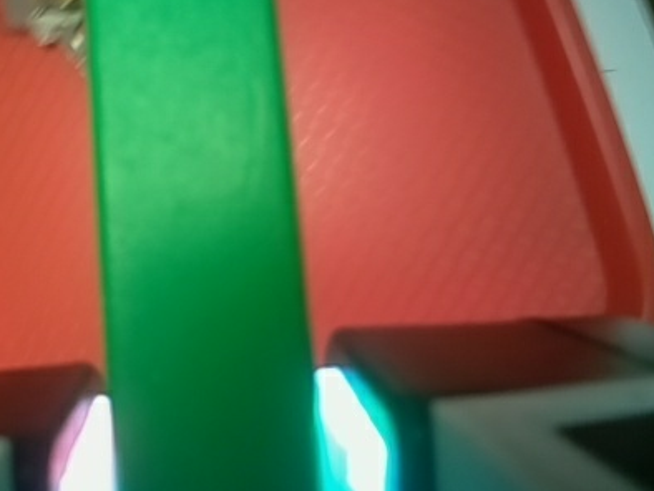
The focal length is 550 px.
From where this photo was taken, how far away is the red tray at 460,138? -> 26.4cm
Find the distance between point 444,314 and the camera. -> 26.4cm
Work out how far point 546,165 is from the camera's viewpoint. -> 26.6cm
Would you say point 73,334 sits under 60cm away from the camera? -> yes
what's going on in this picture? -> a long green block is between the gripper's dark fingers, with a textured red tray behind it.
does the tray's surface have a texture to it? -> yes, it's textured
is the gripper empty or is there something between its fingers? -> there's something between its fingers.
